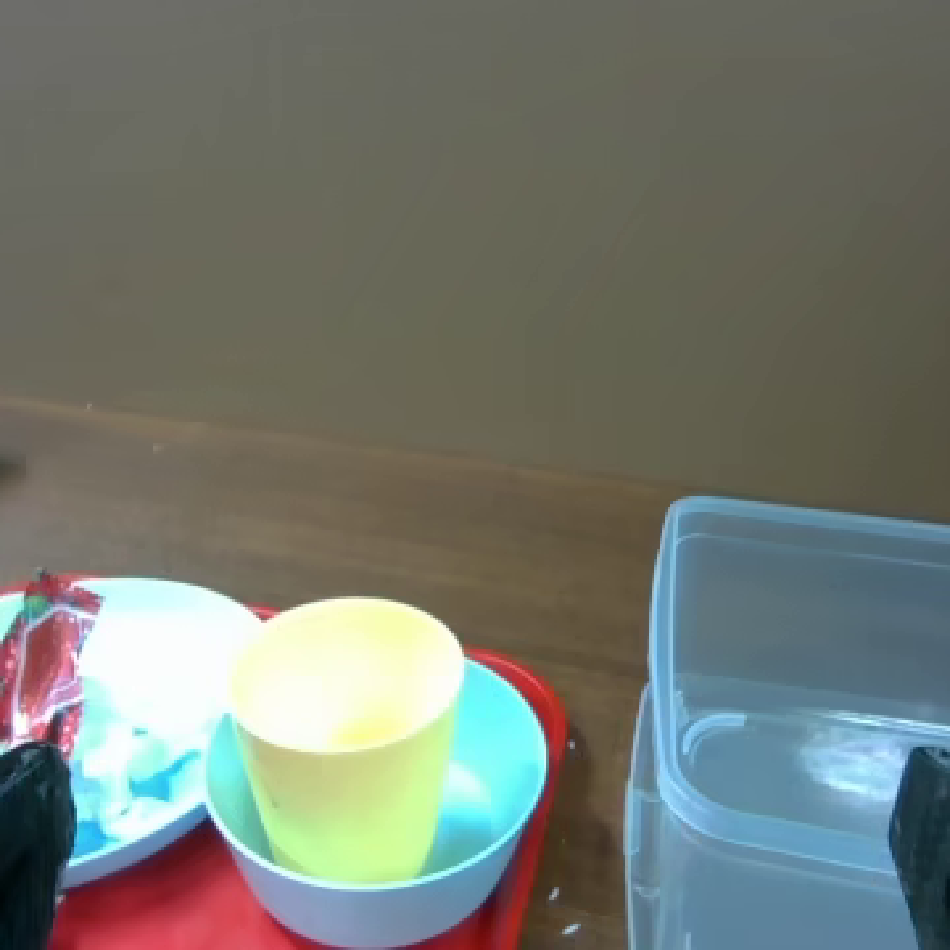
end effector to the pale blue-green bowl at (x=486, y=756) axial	0.188 m.
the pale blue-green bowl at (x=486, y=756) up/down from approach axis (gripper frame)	0.170 m down.
